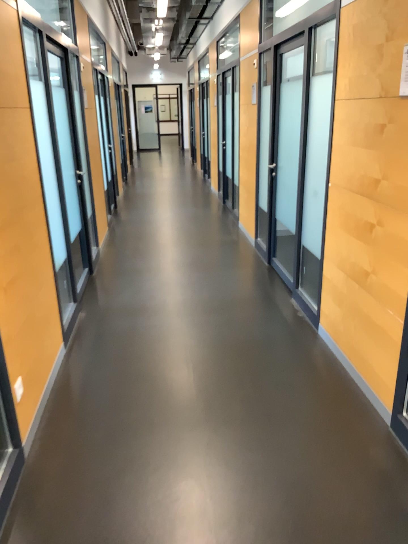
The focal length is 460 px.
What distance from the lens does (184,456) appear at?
7.04 ft

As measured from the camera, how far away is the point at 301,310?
11.7 ft

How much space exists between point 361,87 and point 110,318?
7.87 feet

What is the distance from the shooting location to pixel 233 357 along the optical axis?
9.83ft

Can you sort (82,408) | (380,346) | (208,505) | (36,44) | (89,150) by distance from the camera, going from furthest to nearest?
(89,150)
(36,44)
(82,408)
(380,346)
(208,505)

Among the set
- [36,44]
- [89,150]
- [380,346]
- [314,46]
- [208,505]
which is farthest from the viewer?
[89,150]

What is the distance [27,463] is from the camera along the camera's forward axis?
214 centimetres

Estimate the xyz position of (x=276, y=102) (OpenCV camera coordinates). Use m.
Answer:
(0.70, -1.57, 4.37)

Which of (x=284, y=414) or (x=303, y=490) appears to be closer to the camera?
(x=303, y=490)

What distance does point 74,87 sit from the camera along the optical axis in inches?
164

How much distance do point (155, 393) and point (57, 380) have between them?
0.63m

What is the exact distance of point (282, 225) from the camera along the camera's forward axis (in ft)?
14.3

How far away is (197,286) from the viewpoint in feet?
13.8

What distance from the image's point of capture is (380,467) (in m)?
2.06

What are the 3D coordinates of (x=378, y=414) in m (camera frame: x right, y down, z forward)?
(0.91, 0.77, 2.37)

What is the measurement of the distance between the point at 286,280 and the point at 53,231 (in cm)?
215

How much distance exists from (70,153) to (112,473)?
2.89m

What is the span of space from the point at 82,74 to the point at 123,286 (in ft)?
7.21

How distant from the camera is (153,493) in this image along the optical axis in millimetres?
1946

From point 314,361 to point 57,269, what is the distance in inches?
69.7

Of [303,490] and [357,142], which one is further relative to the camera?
[357,142]

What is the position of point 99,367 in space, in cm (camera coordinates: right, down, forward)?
(-66, 65, 291)

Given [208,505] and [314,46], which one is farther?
[314,46]
